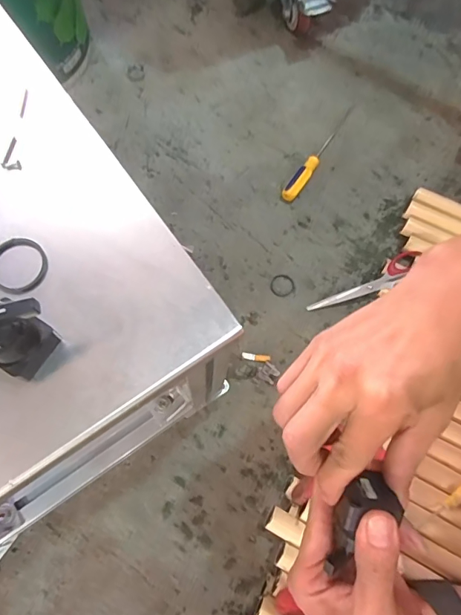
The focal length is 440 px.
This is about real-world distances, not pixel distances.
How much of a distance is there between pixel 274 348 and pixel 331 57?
55.0cm

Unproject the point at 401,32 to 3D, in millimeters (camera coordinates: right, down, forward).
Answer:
(313, -506, 835)

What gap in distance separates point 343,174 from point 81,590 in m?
0.696

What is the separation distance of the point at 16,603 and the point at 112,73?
817 mm

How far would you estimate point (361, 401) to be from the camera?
22.3 centimetres

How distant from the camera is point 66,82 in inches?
29.82

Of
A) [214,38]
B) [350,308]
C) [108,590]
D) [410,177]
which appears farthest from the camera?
[214,38]

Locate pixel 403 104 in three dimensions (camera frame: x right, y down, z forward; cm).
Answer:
(29.4, -34.8, 77.6)

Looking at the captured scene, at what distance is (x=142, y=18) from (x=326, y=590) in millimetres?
929

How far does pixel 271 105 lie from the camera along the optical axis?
29.76 inches

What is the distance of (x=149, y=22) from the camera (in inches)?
32.09

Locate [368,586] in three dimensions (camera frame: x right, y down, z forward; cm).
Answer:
(7.5, 15.3, 24.1)

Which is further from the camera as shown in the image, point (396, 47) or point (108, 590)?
point (396, 47)

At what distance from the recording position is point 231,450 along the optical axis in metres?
0.574

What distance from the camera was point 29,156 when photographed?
0.922ft

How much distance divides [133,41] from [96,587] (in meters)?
0.868

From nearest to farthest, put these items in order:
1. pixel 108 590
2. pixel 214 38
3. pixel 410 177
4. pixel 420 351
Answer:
1. pixel 420 351
2. pixel 108 590
3. pixel 410 177
4. pixel 214 38

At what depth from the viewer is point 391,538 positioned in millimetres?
239

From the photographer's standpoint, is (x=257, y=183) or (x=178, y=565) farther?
(x=257, y=183)

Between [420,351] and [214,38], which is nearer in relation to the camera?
[420,351]

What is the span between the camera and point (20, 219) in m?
0.276

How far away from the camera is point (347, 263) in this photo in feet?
2.195
